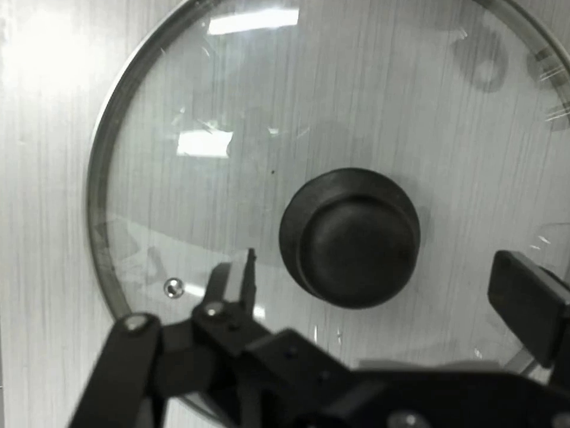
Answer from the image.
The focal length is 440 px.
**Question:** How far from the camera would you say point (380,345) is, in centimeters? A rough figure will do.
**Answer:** 25cm.

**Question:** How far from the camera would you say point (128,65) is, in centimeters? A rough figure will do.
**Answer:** 21cm.

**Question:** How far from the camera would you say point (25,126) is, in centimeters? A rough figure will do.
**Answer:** 22cm.

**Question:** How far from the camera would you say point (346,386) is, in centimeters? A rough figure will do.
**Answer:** 8cm.

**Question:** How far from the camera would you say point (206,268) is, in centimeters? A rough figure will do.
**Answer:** 24cm.

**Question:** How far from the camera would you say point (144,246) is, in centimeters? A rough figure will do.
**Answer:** 23cm.

